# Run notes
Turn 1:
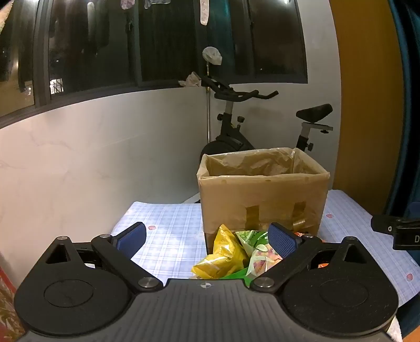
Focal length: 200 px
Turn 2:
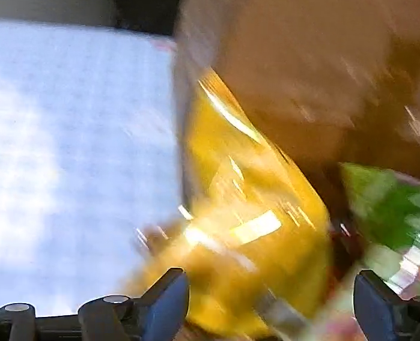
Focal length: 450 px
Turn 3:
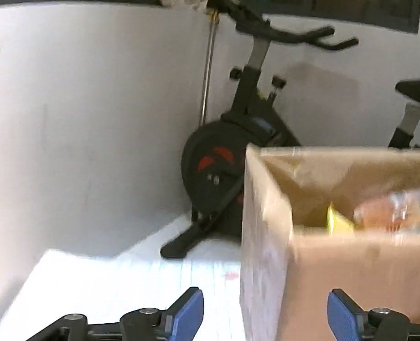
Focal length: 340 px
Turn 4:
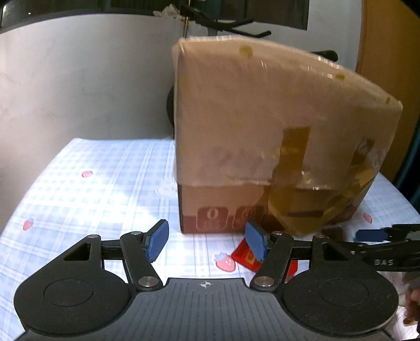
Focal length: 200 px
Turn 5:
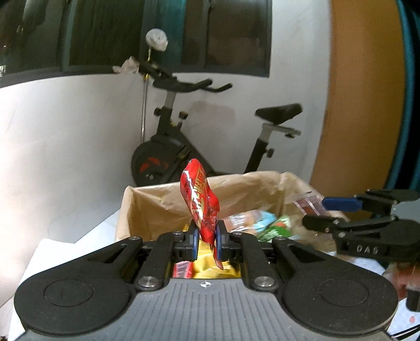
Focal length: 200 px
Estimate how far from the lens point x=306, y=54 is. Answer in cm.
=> Point x=306, y=54 sits about 96.4 cm away.
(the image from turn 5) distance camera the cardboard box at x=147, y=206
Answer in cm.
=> 30.4 cm.
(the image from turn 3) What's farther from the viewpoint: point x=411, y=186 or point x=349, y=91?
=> Point x=349, y=91 sits farther back.
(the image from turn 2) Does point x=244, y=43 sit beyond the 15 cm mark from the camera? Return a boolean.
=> true
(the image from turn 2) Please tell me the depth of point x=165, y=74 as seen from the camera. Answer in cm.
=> It's 46.6 cm away.
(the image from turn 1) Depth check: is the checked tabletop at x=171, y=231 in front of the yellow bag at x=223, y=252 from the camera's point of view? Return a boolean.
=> false
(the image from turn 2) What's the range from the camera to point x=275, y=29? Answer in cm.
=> Close to 21.3 cm.
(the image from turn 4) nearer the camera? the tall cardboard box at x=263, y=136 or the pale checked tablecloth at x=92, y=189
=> The nearer one is the tall cardboard box.
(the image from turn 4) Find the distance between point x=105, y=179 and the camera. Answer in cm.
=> Roughly 31.4 cm.
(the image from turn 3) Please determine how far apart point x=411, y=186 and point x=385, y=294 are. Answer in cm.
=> That's roughly 22.0 cm.
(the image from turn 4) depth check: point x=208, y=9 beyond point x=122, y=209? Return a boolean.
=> true
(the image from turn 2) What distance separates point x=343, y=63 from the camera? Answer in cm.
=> Point x=343, y=63 sits about 23.1 cm away.
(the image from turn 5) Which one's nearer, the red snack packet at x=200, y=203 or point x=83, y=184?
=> Looks like the red snack packet at x=200, y=203.
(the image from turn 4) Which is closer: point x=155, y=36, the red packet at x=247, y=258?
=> The red packet at x=247, y=258 is the nearer one.
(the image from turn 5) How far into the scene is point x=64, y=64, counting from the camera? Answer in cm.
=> Roughly 75.4 cm from the viewpoint.
